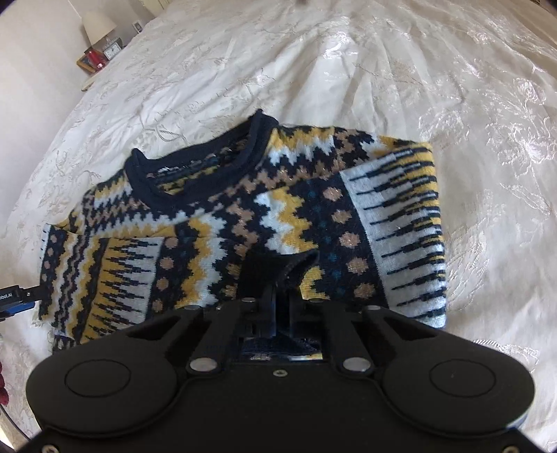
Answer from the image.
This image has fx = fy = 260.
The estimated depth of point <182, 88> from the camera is 35.7 centimetres.
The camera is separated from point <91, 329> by 19.0 centimetres.
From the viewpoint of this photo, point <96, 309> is 20.0 centimetres away.
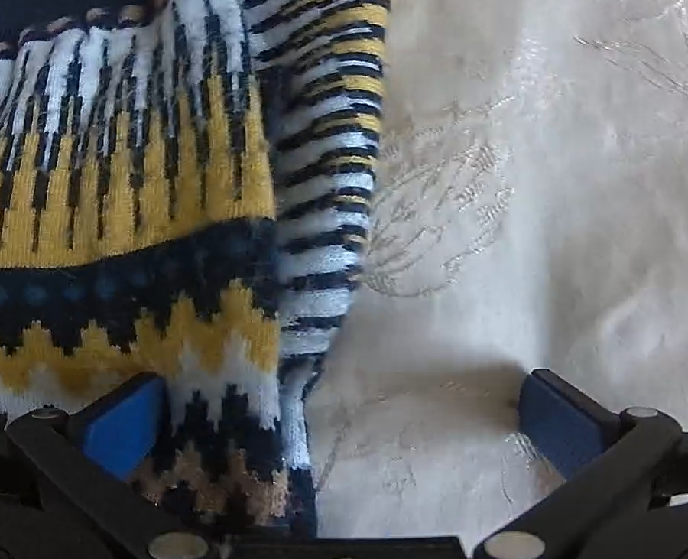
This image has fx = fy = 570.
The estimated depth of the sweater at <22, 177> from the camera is 15.8 centimetres.
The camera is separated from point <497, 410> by 13.1 centimetres.
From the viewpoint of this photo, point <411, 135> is 16.0 centimetres away.
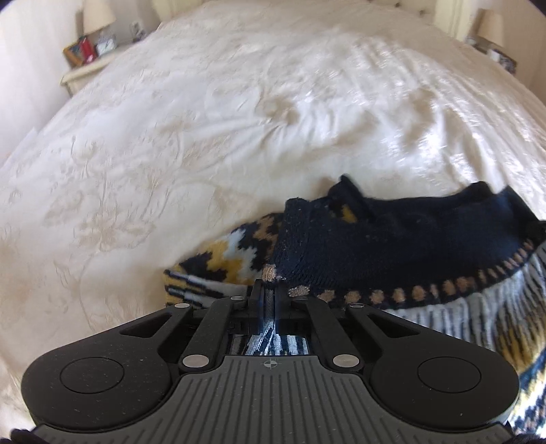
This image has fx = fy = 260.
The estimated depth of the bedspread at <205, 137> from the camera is 27.2 centimetres.
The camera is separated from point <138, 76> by 40.1 centimetres.
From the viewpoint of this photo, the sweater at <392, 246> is 17.9 centimetres away.
